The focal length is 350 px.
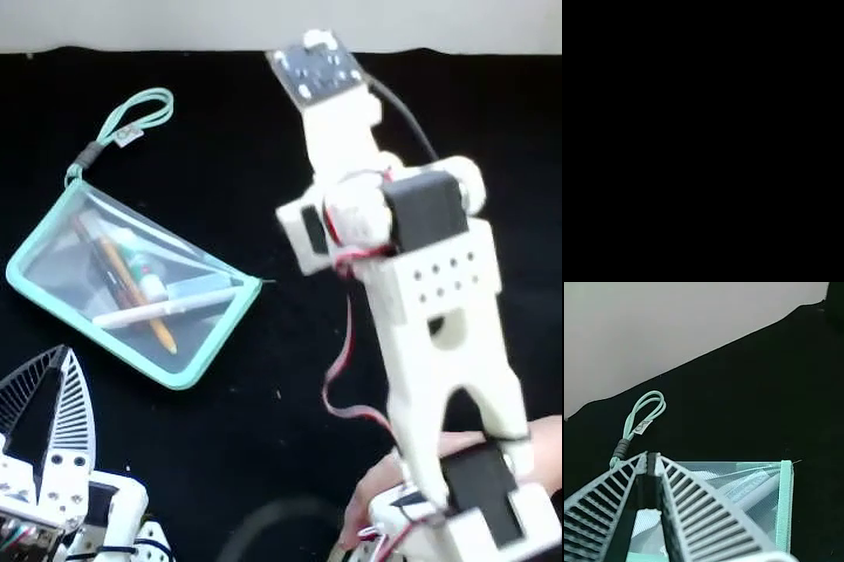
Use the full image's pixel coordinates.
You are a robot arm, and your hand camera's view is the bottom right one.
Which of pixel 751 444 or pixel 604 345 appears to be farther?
pixel 604 345

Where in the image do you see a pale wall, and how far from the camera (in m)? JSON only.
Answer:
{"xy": [628, 319], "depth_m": 0.599}

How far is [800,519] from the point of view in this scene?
352mm

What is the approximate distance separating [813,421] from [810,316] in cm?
25.9

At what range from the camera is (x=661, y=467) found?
0.123 m

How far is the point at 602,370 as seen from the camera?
638 mm

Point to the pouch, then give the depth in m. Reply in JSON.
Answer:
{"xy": [744, 494], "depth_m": 0.388}

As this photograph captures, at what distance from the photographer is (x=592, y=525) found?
0.096 meters

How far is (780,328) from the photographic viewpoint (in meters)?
0.619

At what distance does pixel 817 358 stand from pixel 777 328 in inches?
4.85

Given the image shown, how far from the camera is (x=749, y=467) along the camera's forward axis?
411 mm

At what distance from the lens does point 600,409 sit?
1.996 ft

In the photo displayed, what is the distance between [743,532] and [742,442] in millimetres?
356

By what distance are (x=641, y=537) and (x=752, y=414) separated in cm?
21.5

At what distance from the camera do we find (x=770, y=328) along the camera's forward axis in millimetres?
631

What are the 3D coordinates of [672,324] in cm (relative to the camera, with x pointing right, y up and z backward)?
(-5.6, 17.6, -62.4)

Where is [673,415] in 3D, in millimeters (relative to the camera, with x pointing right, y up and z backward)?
(-46, 9, -531)

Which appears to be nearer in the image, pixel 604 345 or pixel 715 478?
pixel 715 478
